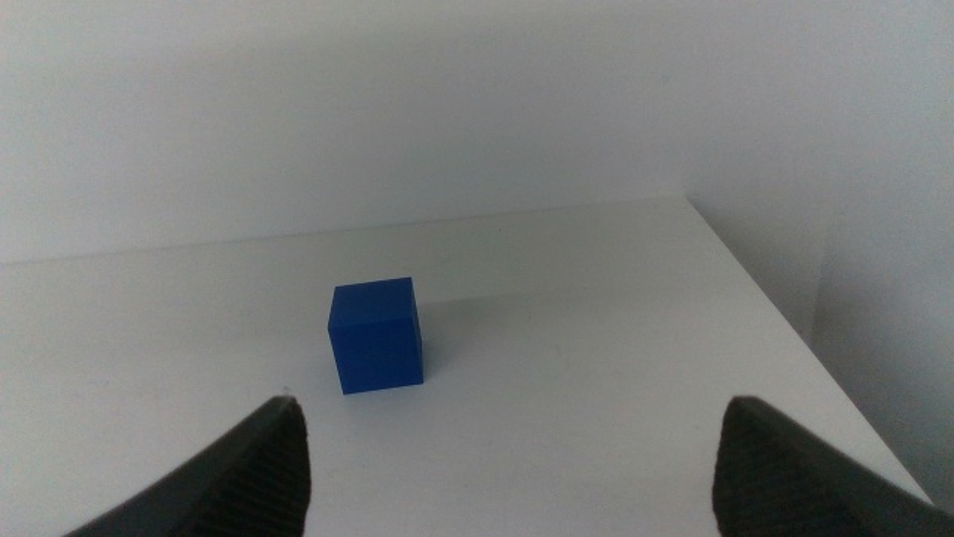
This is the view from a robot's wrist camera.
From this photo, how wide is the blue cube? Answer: about 5.2 cm
